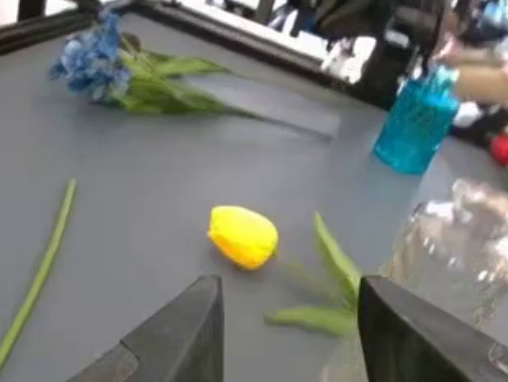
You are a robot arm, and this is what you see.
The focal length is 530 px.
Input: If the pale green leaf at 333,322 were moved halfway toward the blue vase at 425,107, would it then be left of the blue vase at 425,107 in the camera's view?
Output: yes
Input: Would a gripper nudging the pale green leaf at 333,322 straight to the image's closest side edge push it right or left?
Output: right
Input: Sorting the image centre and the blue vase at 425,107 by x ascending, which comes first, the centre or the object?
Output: the centre
